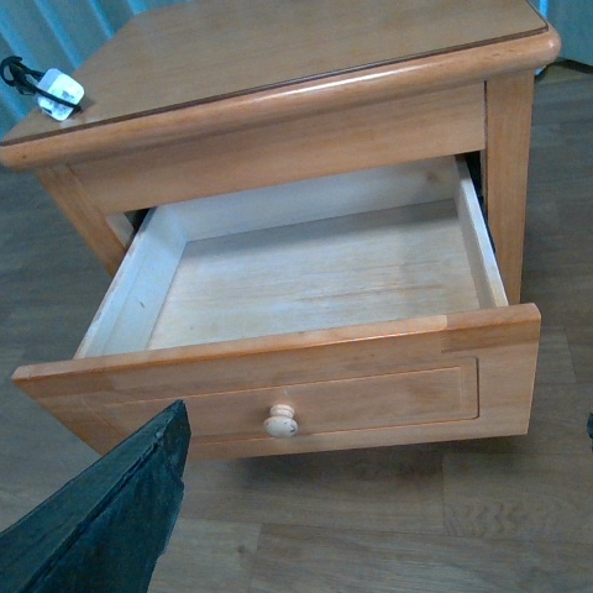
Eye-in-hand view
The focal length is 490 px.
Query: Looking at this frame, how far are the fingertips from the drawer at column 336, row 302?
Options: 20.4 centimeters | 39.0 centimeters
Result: 39.0 centimeters
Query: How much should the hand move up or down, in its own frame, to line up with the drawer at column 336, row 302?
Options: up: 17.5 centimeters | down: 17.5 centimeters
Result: down: 17.5 centimeters
